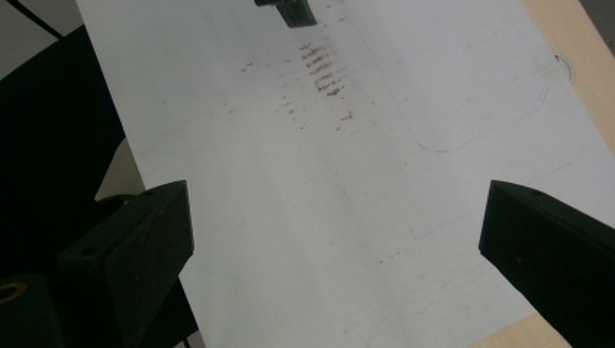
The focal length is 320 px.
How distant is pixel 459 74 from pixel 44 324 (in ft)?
1.373

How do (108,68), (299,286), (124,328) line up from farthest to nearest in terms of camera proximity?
(108,68)
(299,286)
(124,328)

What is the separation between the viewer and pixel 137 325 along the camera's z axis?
0.067m

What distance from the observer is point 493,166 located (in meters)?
0.359

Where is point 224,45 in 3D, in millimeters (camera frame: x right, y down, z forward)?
(-99, -153, 376)

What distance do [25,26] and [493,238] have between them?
1480 mm

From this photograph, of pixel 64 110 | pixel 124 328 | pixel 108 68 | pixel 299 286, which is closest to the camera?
pixel 124 328

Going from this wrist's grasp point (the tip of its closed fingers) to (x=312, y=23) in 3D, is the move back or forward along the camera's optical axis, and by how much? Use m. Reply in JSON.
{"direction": "forward", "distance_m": 0.146}

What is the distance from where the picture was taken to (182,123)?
36.2 cm

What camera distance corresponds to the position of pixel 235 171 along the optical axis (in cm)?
35.5

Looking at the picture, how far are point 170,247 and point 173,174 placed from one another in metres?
0.295

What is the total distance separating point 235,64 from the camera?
0.372m

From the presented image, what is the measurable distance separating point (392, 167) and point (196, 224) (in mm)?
227

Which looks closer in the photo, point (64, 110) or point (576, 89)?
point (576, 89)

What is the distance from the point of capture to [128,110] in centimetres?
36.3

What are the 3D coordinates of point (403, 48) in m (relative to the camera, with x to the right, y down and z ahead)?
(0.116, -0.150, 0.377)

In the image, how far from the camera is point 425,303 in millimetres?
337

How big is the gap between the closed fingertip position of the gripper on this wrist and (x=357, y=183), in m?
0.246

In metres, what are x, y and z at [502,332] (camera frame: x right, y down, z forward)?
(0.211, 0.172, 0.338)

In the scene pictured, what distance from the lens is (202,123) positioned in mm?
362

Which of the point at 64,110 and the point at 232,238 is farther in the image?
the point at 64,110

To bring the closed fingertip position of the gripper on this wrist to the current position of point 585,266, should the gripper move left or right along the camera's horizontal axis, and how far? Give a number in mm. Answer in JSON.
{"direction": "right", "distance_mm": 49}

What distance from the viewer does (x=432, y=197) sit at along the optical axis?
353 millimetres

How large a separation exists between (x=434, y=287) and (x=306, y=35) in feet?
1.061

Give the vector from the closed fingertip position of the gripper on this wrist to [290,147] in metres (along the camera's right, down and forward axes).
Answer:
(-0.027, -0.036, 0.247)

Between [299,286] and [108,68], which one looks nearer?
[299,286]

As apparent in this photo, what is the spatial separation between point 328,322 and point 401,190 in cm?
16.3
